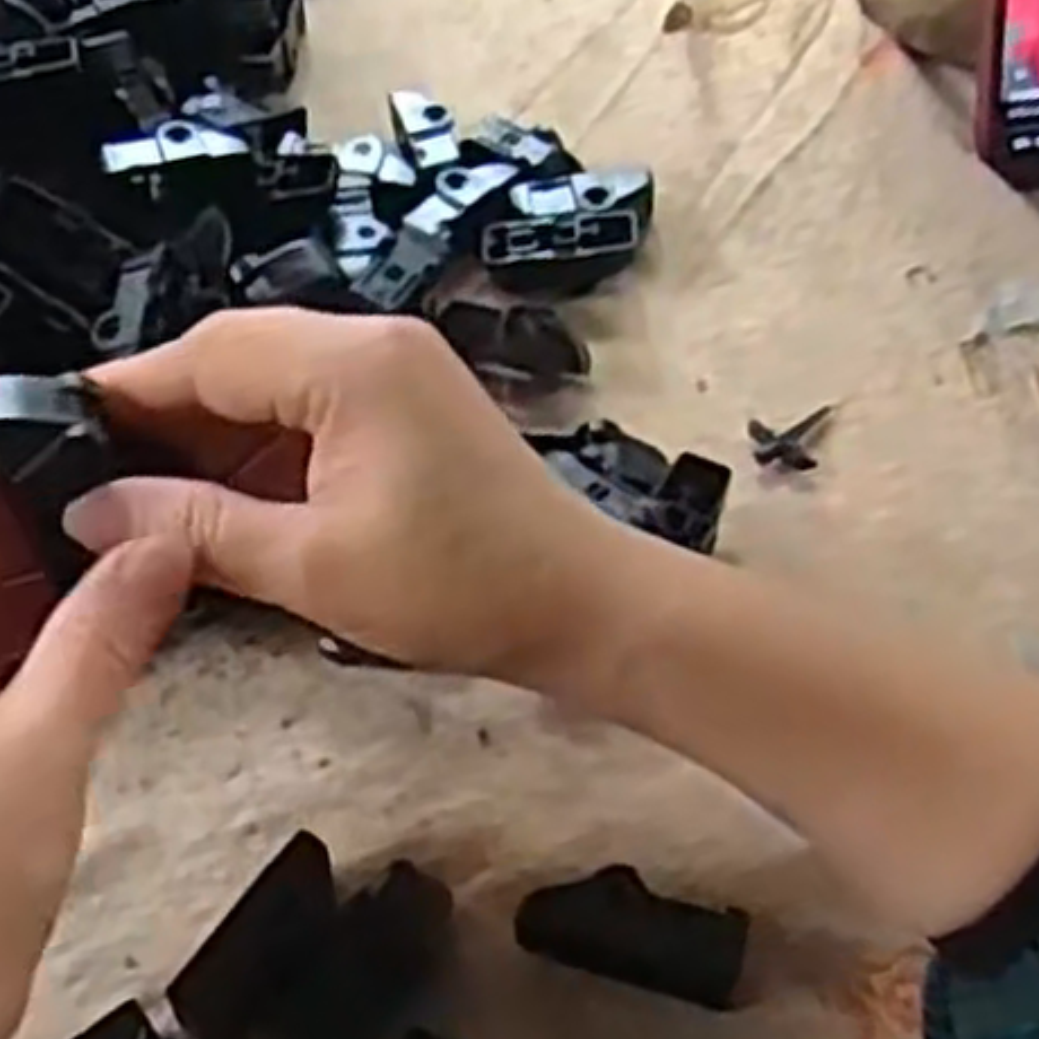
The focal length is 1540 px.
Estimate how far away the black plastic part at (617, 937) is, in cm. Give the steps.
Endpoints: (523, 898), (745, 966)
True size ≈ 5.2 cm
Size in pixels = sqrt((745 - 523)^2 + (966 - 898)^2) = 232 px
Depth = focal length * true size / size in pixels = 1540 * 5.2 / 232 = 34.5 cm
